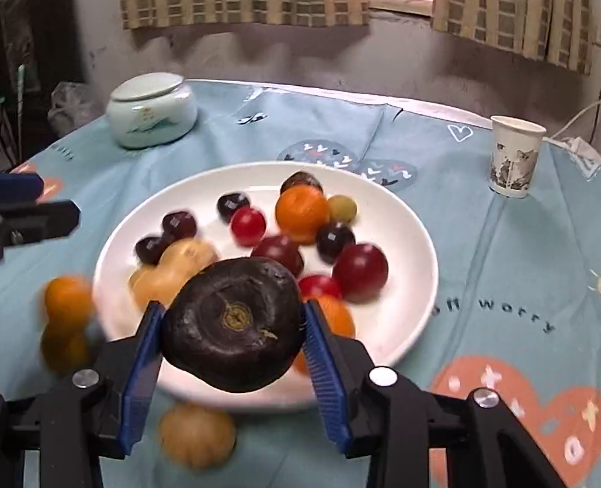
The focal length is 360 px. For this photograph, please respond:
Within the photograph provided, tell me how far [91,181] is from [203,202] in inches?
6.68

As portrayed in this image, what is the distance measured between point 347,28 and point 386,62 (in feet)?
0.497

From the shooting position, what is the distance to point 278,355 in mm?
104

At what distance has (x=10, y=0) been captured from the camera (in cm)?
93.0

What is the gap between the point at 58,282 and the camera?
0.194 m

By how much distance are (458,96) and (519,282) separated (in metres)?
0.853

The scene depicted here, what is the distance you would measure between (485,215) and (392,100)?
12.34 inches

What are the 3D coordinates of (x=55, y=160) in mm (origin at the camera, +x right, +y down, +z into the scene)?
(-349, -118, 420)

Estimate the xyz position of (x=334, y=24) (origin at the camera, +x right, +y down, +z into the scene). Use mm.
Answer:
(117, -590, 845)

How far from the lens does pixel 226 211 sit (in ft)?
1.037

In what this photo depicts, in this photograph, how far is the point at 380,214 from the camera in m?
0.312

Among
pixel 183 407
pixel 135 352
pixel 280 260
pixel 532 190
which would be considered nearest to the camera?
pixel 135 352

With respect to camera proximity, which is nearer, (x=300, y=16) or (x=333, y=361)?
(x=333, y=361)

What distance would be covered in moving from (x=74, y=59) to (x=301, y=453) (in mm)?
1739

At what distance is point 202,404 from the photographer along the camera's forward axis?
6.74 inches

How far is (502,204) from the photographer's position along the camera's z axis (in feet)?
1.177

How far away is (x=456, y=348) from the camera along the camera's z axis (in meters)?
0.230

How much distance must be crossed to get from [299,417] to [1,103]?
197.5cm

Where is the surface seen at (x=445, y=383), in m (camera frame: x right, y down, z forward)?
(0.098, 0.090, 0.209)

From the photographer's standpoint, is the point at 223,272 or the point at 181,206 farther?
the point at 181,206

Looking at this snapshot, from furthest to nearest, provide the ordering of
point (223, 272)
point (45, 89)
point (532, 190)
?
1. point (45, 89)
2. point (532, 190)
3. point (223, 272)

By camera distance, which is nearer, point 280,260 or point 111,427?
point 111,427

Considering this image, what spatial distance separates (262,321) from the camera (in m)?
0.107
